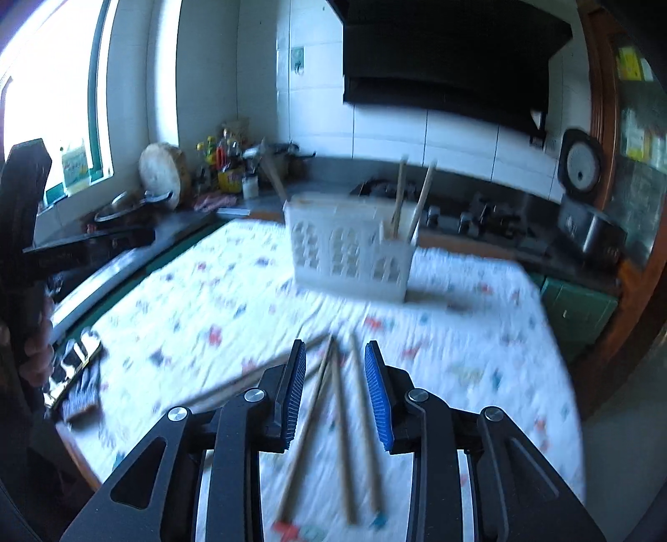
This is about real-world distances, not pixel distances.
pixel (364,336)–pixel (462,196) distance ... 0.973 meters
pixel (168,380) depth (from camera) ... 0.266 meters
range to pixel (229,455) ... 0.052 meters
farther of pixel (462,196) and pixel (413,339) ... Pixel (462,196)
